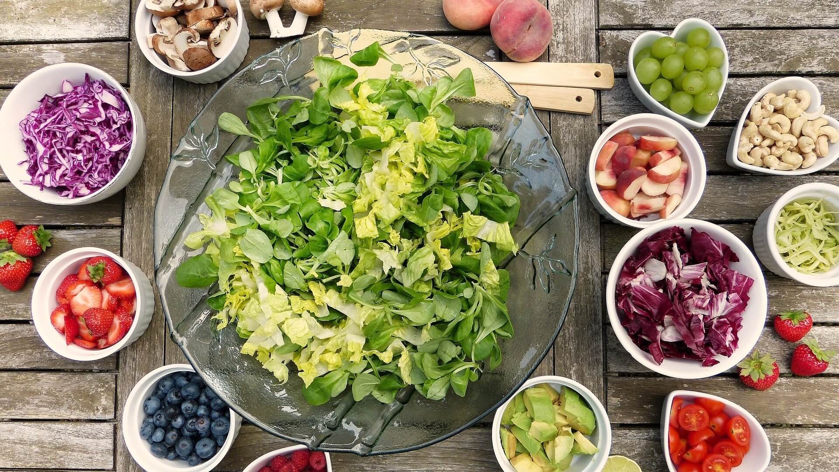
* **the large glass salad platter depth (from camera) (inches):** 19
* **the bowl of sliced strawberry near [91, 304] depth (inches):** 22
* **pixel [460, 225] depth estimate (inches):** 18
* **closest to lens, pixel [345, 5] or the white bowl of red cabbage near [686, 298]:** white bowl of red cabbage near [686, 298]
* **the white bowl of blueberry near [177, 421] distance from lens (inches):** 22
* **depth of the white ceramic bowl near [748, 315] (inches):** 20
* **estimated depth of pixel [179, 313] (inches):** 19
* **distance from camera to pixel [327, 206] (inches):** 18
